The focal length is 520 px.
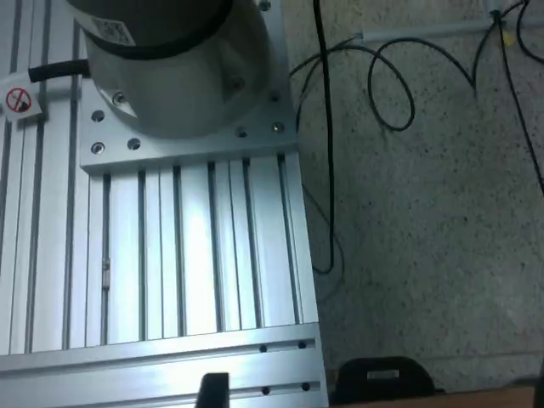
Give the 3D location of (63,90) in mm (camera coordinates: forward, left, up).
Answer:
(475, 188, 104)

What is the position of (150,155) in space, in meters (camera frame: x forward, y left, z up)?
(0.426, 0.099, 0.041)

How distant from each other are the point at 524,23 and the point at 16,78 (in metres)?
1.269

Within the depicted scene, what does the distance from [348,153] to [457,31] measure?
0.430 m

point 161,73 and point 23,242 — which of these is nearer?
point 161,73

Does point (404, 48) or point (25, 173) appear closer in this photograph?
point (25, 173)

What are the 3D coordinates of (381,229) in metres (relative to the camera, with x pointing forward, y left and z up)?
(1.175, -0.249, -0.055)

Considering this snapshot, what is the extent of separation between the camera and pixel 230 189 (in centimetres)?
43.4

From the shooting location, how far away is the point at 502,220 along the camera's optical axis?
3.804 ft

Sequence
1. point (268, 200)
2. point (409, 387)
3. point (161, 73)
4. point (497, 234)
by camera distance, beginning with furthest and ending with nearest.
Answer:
1. point (497, 234)
2. point (409, 387)
3. point (268, 200)
4. point (161, 73)

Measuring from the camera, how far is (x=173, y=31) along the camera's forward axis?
330 mm

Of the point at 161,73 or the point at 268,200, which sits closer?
the point at 161,73

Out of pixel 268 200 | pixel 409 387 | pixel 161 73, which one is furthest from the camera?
pixel 409 387

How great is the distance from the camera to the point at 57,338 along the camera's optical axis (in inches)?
15.84

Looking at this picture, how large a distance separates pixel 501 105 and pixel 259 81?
101.0 cm

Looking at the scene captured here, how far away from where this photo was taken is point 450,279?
44.30 inches

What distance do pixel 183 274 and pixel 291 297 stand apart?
8.8cm

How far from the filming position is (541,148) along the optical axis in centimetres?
121.0

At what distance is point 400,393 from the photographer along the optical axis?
698 millimetres

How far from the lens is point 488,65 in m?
1.294

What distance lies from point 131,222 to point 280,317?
0.477 ft

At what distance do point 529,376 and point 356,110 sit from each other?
0.693m

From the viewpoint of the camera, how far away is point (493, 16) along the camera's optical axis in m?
1.326
